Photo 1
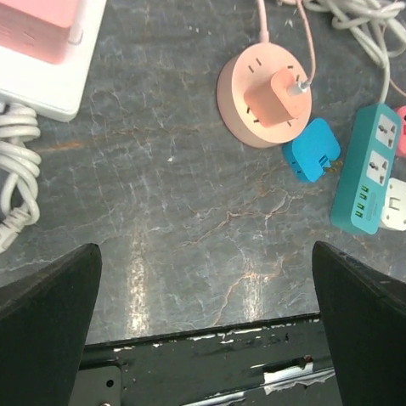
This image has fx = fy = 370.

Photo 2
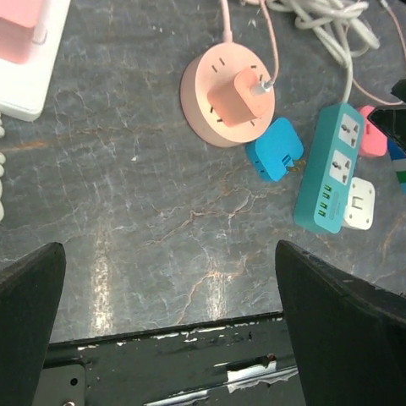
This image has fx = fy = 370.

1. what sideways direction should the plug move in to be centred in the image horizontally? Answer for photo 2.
left
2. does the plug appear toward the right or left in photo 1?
right
